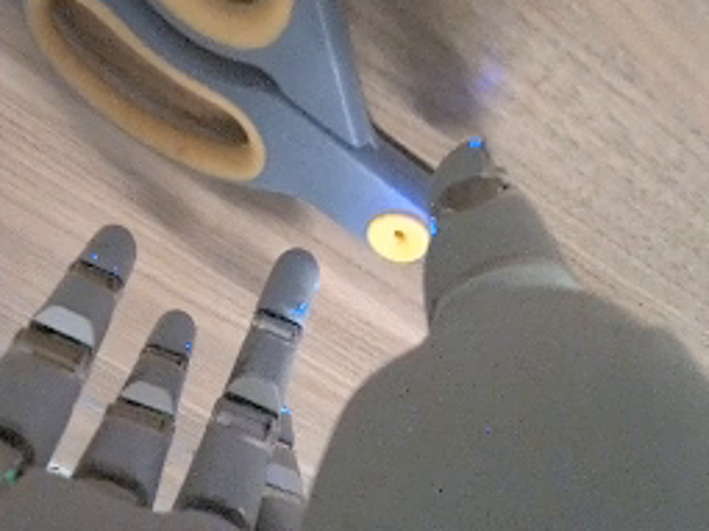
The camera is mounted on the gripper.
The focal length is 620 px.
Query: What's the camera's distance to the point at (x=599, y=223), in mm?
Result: 168 mm
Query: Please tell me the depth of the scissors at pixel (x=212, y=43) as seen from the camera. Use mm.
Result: 140 mm
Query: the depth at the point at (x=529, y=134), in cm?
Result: 15.3 cm
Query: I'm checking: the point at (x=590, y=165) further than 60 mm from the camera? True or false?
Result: true
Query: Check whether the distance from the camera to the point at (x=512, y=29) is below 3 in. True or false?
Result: false
